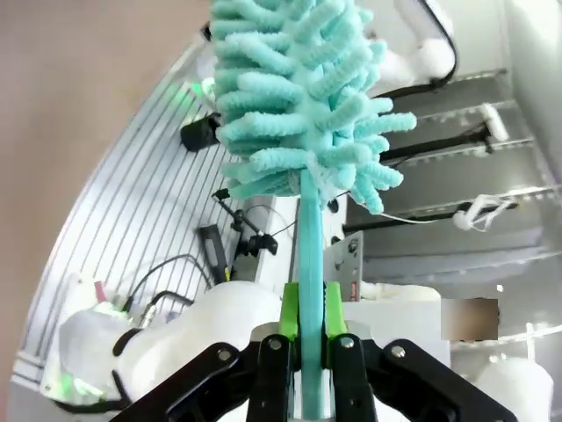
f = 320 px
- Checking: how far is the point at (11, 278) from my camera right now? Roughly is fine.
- 28 centimeters
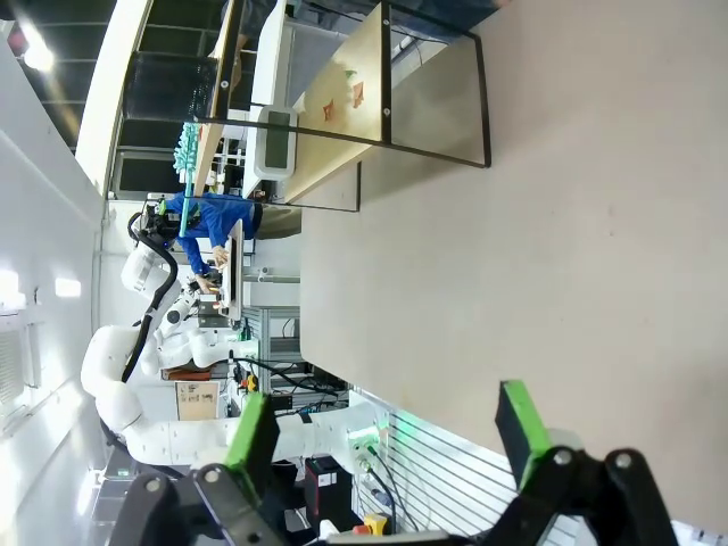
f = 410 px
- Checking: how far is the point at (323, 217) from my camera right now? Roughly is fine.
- 105 centimeters
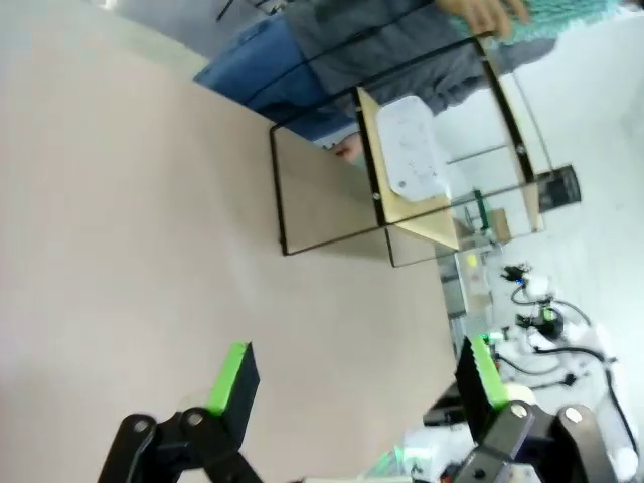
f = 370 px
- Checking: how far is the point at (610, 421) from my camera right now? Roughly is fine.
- 69 centimeters
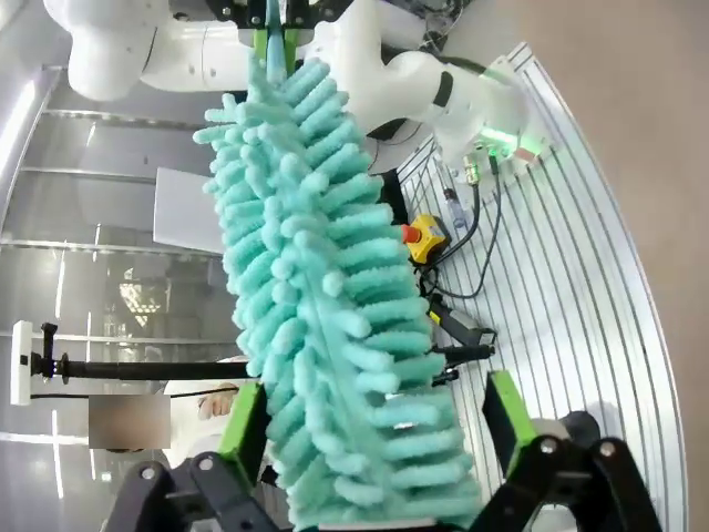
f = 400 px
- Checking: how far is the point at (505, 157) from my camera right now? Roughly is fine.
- 66 centimeters
